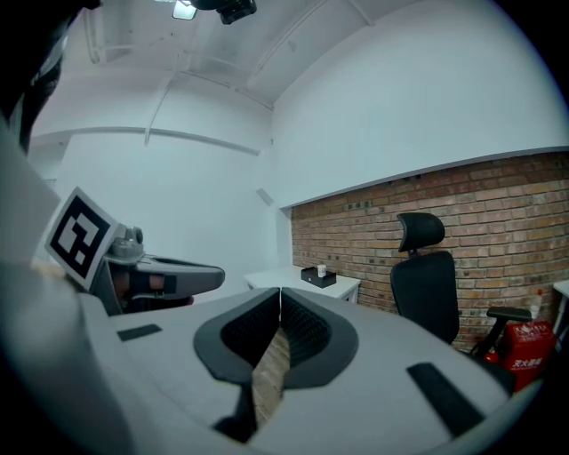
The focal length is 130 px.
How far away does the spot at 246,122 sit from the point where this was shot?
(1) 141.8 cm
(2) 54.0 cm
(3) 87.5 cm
(1)
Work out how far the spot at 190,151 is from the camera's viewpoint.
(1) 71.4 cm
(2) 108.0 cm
(2)
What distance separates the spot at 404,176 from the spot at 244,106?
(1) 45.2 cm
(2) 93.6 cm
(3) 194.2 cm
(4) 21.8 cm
(3)
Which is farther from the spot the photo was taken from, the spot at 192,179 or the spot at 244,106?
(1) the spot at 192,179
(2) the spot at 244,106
(2)
